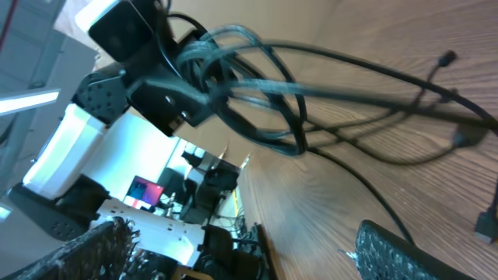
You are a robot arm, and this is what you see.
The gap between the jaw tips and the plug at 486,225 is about 282 mm.
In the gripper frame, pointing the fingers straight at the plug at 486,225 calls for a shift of 233 mm to the right and 107 mm down.
